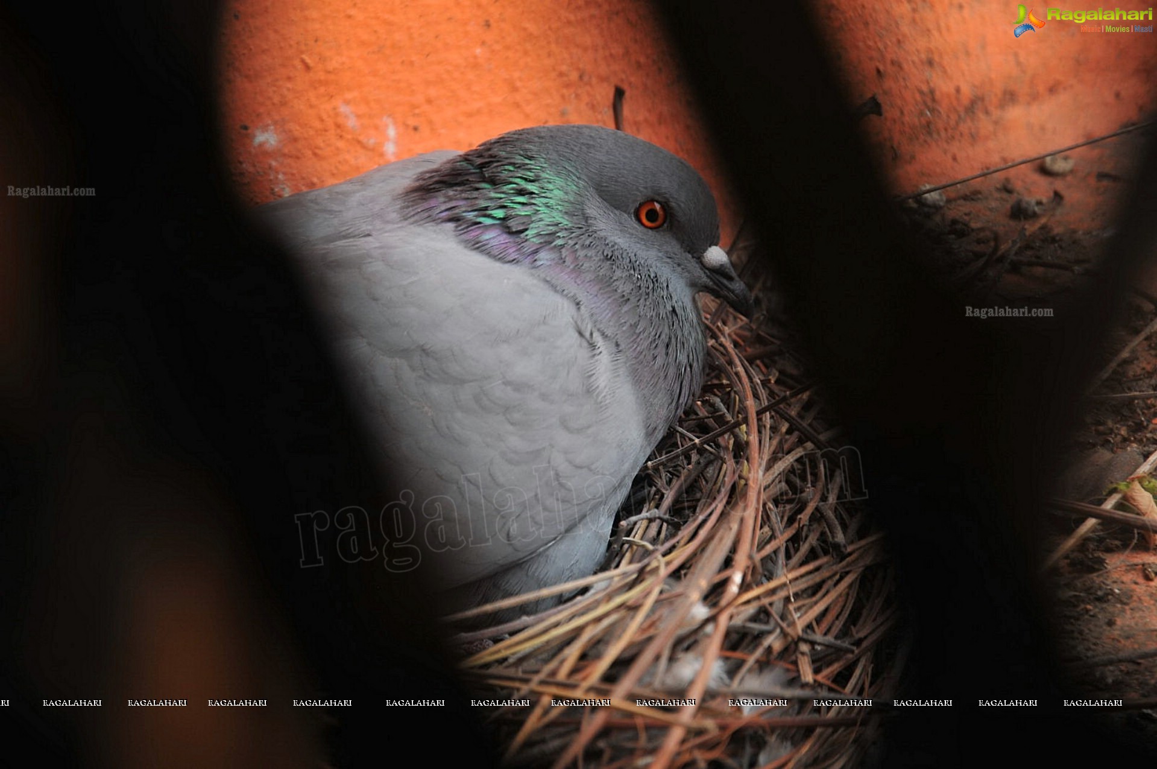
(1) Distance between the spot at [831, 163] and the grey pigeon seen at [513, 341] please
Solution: 138 mm.
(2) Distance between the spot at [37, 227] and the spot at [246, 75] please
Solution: 86 mm.
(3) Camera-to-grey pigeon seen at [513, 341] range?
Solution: 269 mm.
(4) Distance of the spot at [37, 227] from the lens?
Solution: 270 mm.
